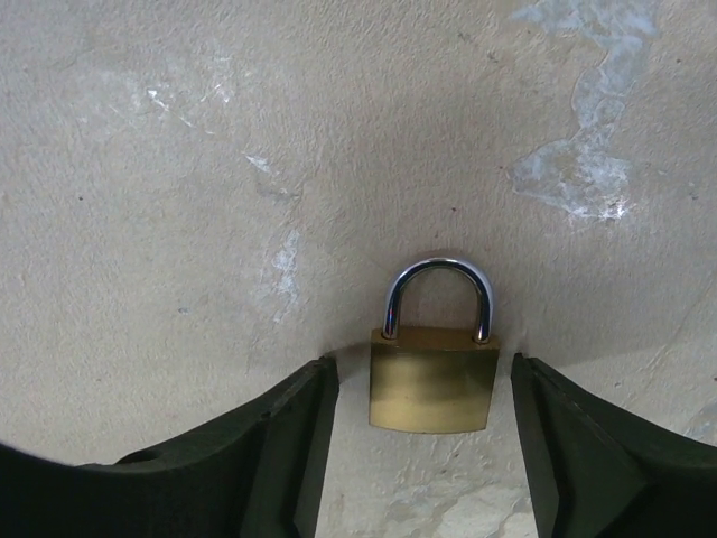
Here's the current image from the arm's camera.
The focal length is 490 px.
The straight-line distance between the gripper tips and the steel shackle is 3.3 cm.
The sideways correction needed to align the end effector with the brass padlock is 0.2 cm right.
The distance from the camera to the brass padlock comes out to 13.9 cm.
